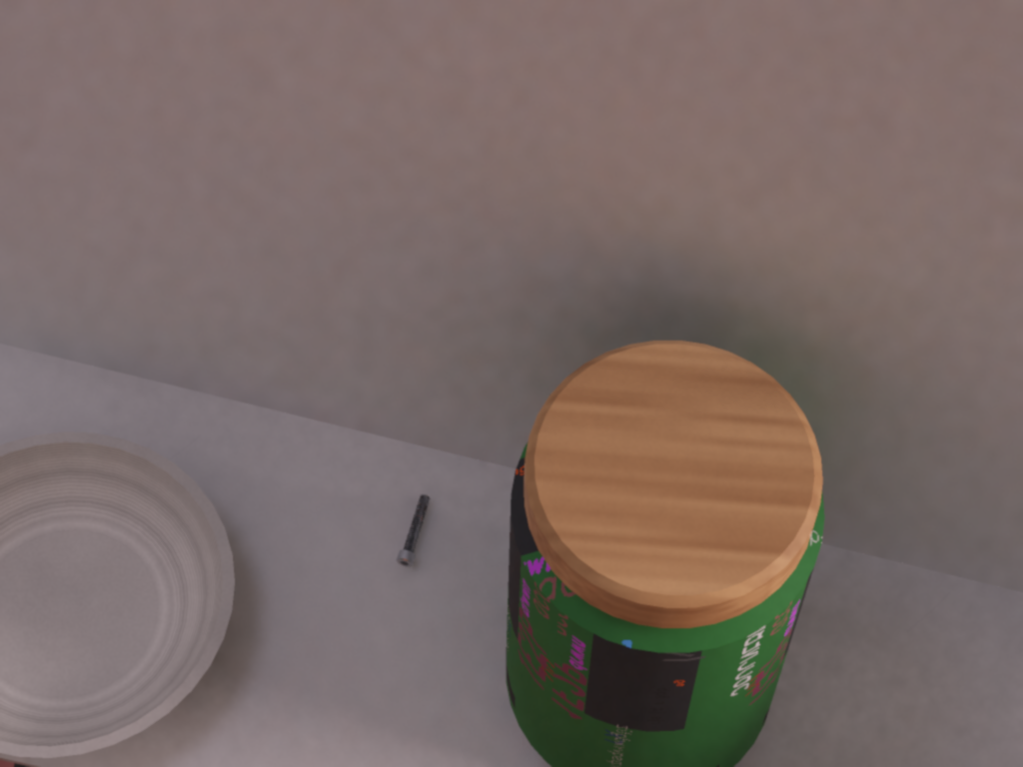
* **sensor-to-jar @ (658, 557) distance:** 19 in
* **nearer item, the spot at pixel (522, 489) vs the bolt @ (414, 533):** the spot at pixel (522, 489)
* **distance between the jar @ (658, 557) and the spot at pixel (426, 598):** 6 in
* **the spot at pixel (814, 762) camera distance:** 24 in
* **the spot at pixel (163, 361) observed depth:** 25 in
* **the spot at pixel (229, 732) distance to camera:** 24 in
